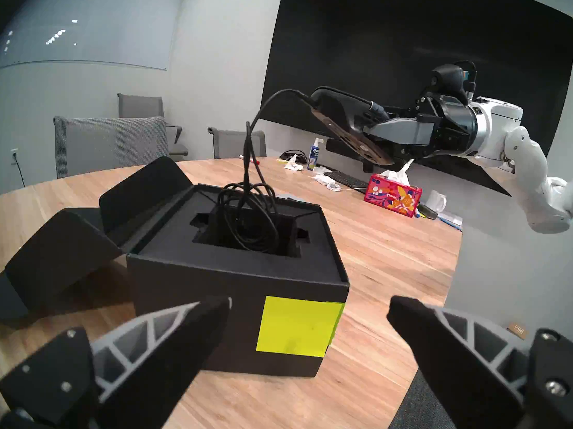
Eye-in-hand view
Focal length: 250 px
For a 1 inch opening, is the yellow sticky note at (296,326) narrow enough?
no

